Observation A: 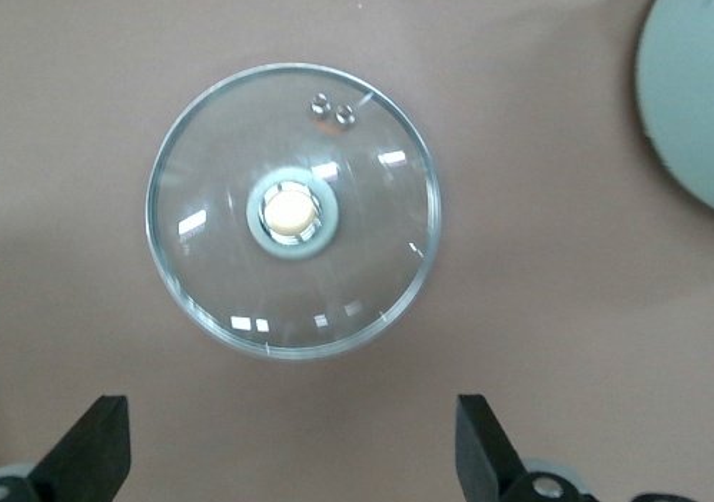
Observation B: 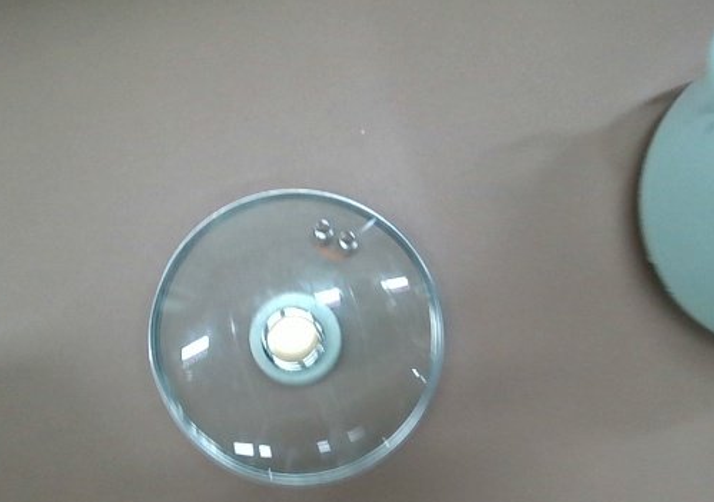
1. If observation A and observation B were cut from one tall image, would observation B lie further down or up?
up
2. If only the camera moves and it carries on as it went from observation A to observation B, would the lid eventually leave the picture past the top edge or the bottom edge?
the bottom edge
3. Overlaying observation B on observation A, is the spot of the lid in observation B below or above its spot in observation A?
below
